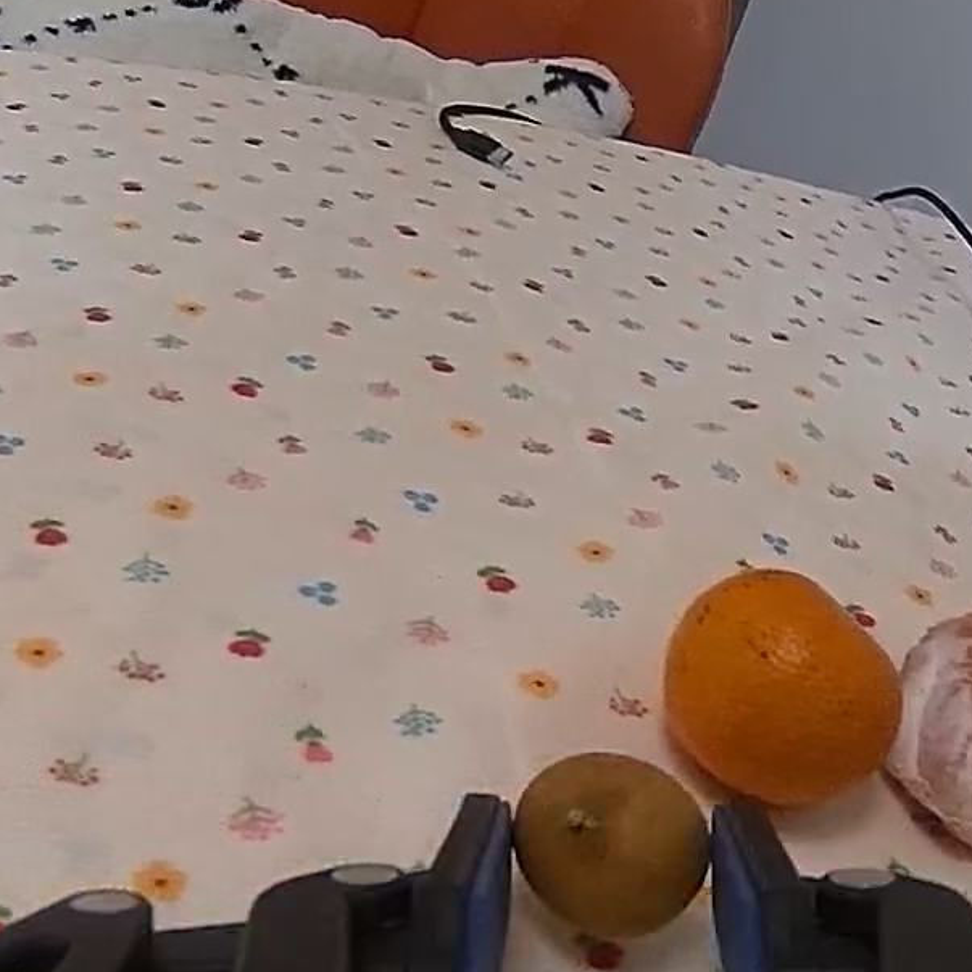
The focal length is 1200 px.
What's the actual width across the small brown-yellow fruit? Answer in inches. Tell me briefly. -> Approximately 1 inch.
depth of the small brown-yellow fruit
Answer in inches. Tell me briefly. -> Approximately 6 inches.
